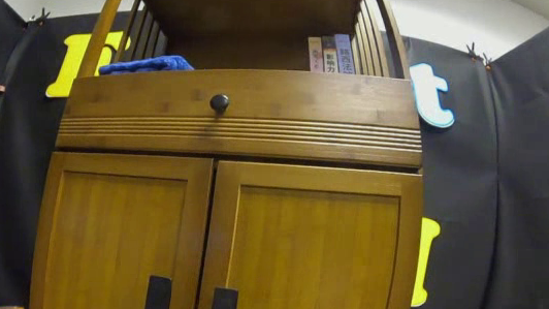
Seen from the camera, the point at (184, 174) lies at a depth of 44.3 centimeters.
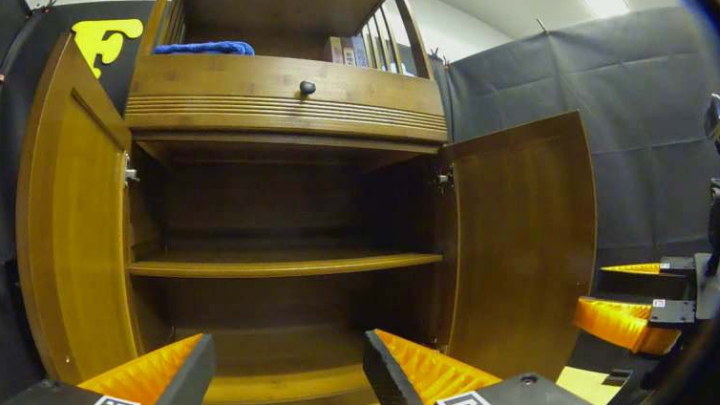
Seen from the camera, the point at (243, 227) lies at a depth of 75.9 centimeters.
